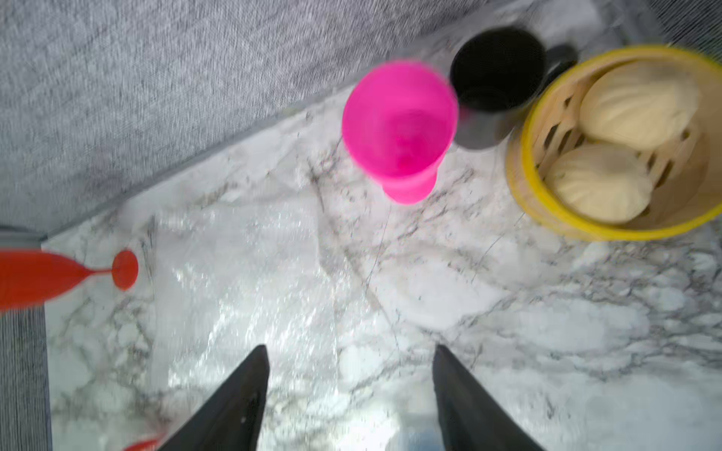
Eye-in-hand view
- Would the test x < width / 2 evaluate to true for the black mug?
- no
- Suppose the picture is rotated 360 degrees. Which side of the gripper would the black mug then be on, right or left?
- right
